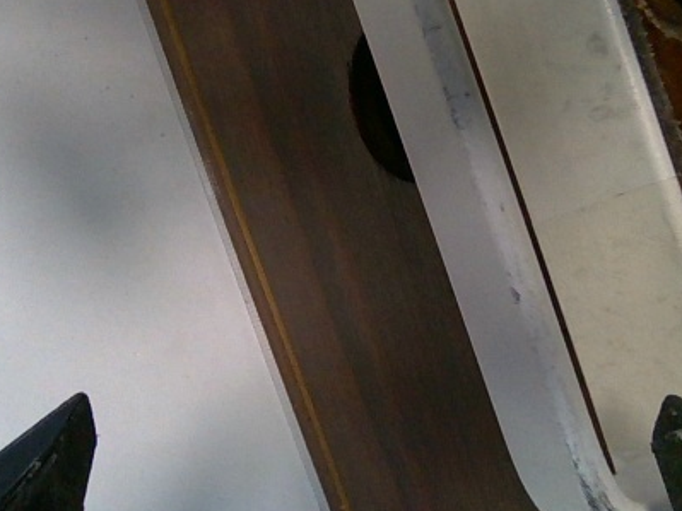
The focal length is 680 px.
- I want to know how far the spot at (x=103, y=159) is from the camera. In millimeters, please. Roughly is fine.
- ~240 mm
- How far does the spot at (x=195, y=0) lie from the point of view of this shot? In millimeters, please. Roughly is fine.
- ~228 mm
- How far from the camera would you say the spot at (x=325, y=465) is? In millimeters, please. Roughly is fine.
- ~251 mm
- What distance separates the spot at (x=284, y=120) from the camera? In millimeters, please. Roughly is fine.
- ~204 mm
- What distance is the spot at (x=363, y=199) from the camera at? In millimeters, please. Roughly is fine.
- ~184 mm
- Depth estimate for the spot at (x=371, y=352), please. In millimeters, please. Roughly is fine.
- ~204 mm
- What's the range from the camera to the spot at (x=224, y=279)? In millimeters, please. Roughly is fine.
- ~256 mm
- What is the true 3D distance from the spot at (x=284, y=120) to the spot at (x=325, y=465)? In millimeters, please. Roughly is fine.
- ~128 mm
